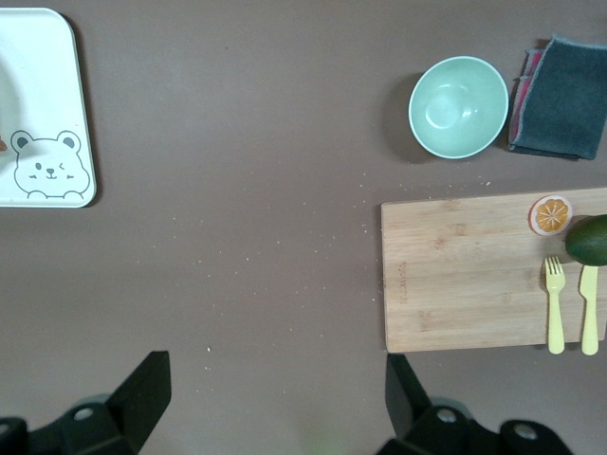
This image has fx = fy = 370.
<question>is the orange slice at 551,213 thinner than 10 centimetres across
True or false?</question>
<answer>true</answer>
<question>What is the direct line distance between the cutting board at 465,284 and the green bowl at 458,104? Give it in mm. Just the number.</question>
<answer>256</answer>
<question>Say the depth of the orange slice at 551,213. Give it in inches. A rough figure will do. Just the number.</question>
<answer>20</answer>
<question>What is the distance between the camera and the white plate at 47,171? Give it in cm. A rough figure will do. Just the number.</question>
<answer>54</answer>
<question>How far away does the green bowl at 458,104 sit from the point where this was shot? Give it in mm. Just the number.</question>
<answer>477</answer>
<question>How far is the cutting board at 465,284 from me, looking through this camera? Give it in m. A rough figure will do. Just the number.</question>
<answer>0.54</answer>
